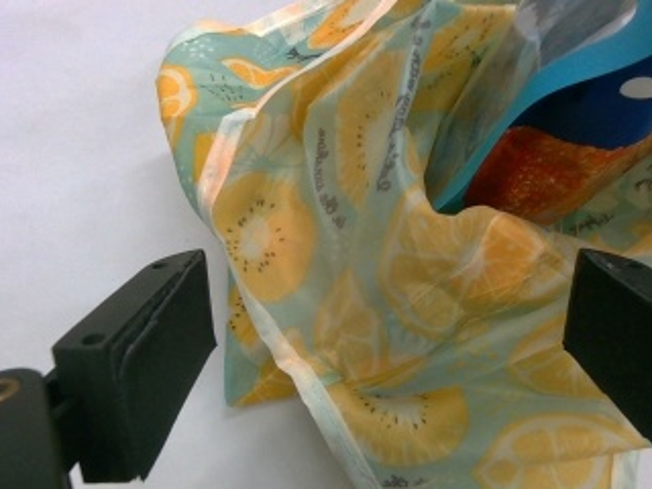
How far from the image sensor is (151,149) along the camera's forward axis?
21.4 centimetres

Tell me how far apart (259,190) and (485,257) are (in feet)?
0.263

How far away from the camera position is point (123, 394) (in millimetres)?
65

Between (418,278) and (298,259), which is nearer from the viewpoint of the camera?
(418,278)

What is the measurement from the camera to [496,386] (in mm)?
141

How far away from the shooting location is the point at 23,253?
7.35 inches

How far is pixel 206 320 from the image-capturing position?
0.096 meters

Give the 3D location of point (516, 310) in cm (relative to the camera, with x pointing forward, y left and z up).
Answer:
(11.4, -5.0, -1.7)

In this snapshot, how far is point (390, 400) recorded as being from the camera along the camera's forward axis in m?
0.146

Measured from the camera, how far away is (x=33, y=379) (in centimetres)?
6.2

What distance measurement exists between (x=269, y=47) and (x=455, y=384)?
0.146 meters

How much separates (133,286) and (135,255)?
12.2 cm

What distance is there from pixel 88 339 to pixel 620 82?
12.8cm

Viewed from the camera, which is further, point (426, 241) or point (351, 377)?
point (351, 377)

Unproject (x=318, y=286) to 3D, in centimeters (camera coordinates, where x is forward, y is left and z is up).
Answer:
(15.7, 0.2, -1.5)

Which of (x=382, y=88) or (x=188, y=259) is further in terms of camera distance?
(x=382, y=88)

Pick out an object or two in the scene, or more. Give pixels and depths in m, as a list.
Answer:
- pouch (650,70): 0.103 m

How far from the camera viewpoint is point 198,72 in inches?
6.21
